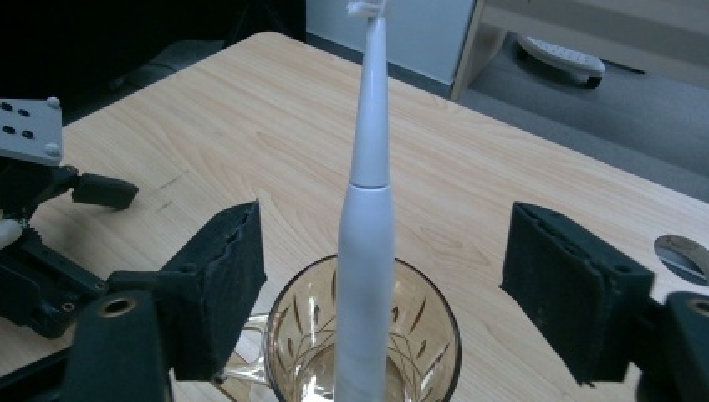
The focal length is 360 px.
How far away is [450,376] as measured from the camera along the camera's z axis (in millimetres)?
136

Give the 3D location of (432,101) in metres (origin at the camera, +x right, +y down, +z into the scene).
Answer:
(0.092, -0.116, 0.427)

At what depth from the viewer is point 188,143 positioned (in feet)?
1.185

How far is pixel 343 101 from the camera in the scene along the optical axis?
16.46 inches

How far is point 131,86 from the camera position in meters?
1.413

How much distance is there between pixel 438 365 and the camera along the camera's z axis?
0.155 meters

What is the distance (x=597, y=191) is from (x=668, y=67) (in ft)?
3.355

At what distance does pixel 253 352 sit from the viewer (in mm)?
231

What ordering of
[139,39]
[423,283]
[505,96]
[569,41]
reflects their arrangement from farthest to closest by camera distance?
[505,96] > [139,39] > [569,41] > [423,283]

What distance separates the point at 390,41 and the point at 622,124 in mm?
967

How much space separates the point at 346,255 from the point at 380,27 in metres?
0.082

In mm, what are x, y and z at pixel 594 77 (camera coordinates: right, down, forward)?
(1032, -526, 1547)

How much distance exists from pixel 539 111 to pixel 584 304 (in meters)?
1.576

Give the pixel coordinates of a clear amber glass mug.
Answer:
(435, 305)

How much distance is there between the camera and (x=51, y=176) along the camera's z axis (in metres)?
0.190

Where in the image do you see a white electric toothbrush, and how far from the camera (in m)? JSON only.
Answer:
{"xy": [368, 208], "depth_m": 0.135}

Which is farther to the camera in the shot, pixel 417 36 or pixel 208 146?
pixel 417 36

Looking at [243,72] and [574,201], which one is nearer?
[574,201]

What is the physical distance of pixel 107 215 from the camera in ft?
0.985
